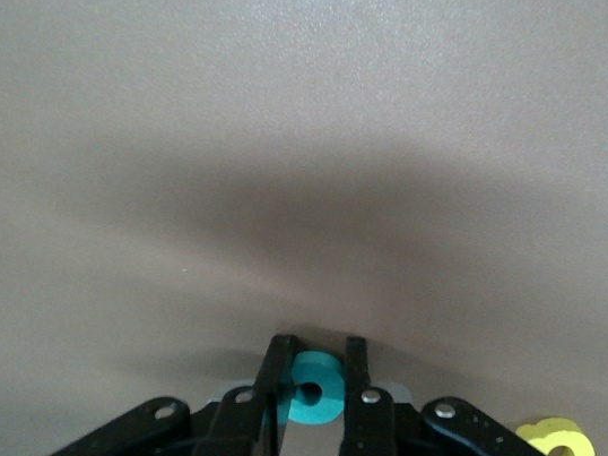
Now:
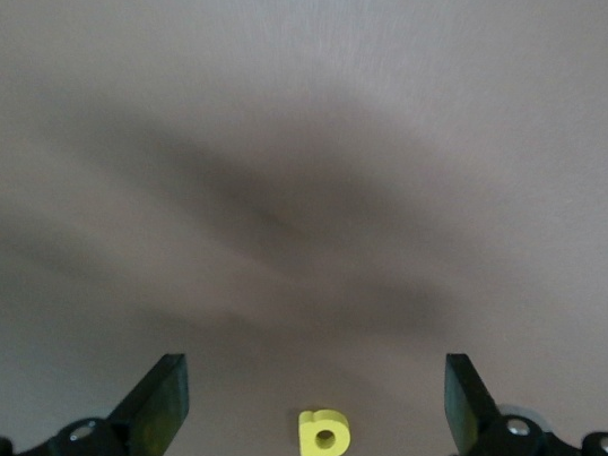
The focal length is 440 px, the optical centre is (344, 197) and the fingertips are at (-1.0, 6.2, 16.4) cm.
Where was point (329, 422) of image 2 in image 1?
[562, 435]
